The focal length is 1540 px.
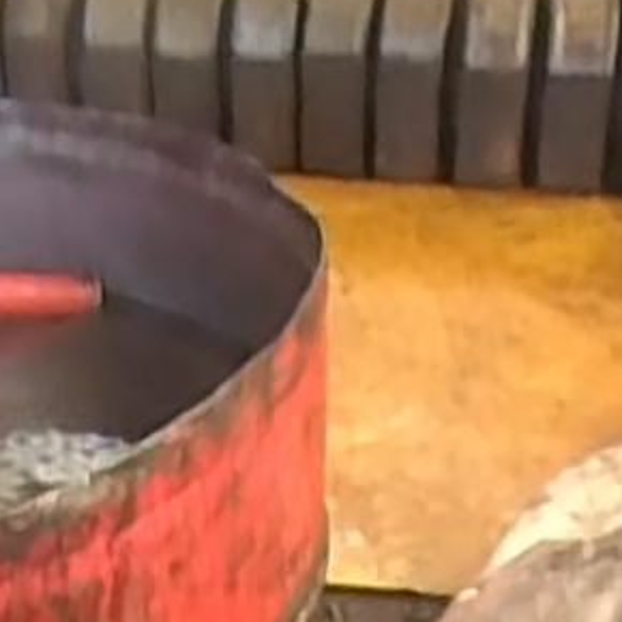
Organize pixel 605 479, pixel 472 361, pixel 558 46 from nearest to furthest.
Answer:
1. pixel 605 479
2. pixel 472 361
3. pixel 558 46

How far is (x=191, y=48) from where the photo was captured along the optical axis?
198.4 centimetres

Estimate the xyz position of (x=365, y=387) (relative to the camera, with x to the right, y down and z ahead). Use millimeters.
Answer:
(52, 72, 1464)

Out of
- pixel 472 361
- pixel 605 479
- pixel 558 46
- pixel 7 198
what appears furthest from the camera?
pixel 558 46

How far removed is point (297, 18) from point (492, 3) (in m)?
0.231

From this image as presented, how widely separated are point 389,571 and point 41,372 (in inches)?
12.76

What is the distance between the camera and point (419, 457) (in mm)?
1348

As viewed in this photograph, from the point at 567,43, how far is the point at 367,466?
61.4 cm

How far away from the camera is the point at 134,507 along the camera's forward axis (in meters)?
0.739

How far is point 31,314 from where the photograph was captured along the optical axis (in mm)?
1184

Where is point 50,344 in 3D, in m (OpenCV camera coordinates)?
(-0.196, 0.025, 1.151)

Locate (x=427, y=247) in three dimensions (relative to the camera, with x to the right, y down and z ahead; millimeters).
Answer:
(126, -68, 1680)

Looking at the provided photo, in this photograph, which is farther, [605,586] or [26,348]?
[26,348]

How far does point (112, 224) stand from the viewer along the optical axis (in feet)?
3.906

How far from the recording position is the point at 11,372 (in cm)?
114.4

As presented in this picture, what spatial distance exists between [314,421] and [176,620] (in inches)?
6.69

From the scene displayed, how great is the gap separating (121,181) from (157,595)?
46.6 cm

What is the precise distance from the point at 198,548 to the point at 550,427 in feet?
2.116

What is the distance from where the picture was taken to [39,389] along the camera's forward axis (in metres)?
1.135

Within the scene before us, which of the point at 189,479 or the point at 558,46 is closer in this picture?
the point at 189,479

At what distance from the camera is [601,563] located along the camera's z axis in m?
0.835

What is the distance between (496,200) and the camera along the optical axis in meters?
1.725

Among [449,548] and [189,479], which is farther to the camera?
[449,548]
